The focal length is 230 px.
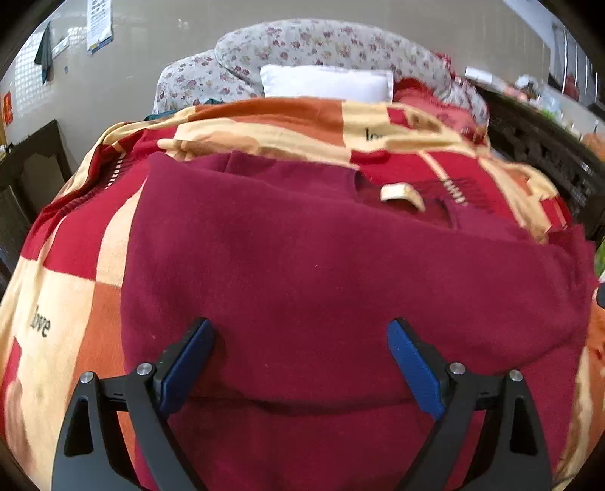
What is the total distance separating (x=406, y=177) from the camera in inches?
10.68

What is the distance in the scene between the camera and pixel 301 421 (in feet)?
0.304

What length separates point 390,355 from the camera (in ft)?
0.347

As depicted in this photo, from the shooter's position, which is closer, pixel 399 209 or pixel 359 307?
pixel 359 307

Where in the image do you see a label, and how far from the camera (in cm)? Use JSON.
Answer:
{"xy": [403, 195], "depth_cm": 19.7}

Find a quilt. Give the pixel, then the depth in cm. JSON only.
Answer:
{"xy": [283, 129], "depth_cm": 28.6}

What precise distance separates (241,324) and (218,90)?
0.735 meters

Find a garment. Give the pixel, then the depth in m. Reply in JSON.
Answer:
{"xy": [321, 264], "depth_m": 0.119}

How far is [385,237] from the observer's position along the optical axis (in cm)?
13.6

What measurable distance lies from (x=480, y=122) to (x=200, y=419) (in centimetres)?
116.5

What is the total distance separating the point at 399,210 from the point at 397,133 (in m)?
0.209

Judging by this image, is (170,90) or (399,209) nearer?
(399,209)

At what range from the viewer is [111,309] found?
0.120 metres

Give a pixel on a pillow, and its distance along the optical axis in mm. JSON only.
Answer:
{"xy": [327, 83], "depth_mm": 517}

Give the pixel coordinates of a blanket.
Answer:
(68, 302)

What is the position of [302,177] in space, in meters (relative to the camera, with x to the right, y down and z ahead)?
(0.001, -0.063, 0.185)

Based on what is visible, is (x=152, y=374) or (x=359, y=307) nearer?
(x=152, y=374)

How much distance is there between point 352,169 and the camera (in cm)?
20.4

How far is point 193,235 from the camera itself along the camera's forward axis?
11.6cm

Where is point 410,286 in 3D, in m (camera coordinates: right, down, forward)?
(0.065, 0.019, 0.125)

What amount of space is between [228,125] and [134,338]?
274 mm

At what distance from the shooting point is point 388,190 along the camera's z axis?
0.206m
